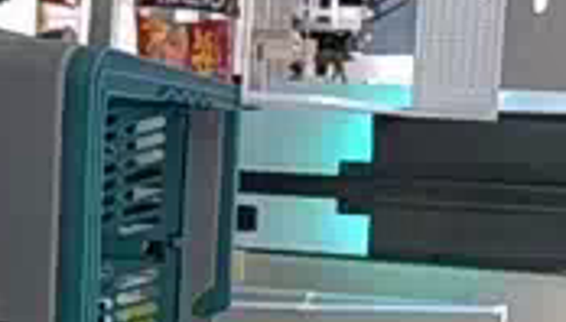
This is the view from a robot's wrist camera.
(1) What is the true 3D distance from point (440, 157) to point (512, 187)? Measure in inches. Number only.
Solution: 6.2
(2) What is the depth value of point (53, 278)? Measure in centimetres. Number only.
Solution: 25.9
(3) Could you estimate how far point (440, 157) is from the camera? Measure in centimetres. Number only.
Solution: 148.6
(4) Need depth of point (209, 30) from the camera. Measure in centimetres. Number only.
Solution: 160.9
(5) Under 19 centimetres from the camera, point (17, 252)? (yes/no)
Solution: No
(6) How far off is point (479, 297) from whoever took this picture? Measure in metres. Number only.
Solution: 2.155
